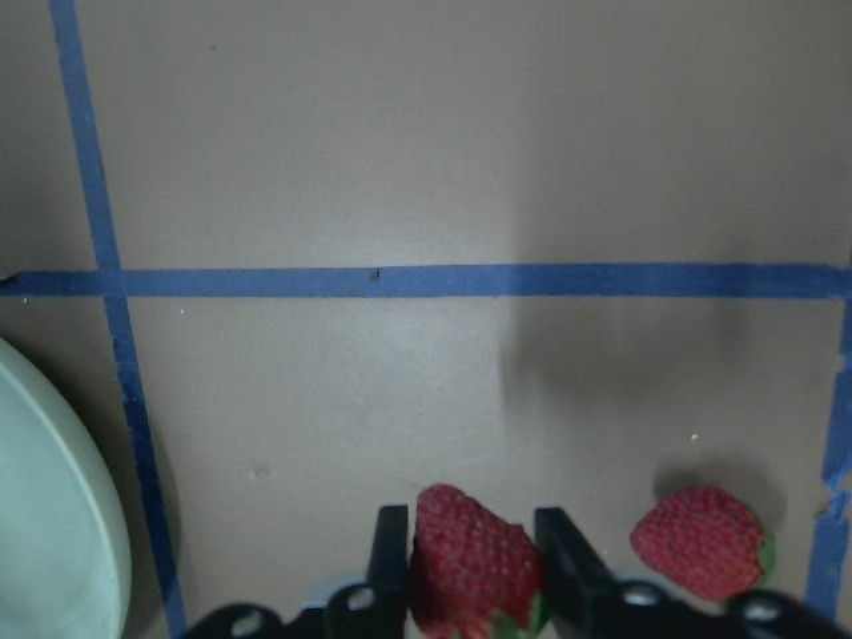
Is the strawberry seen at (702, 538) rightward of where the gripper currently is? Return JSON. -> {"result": true}
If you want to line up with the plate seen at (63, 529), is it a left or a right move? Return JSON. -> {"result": "left"}
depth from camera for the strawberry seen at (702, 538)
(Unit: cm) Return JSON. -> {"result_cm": 16.8}
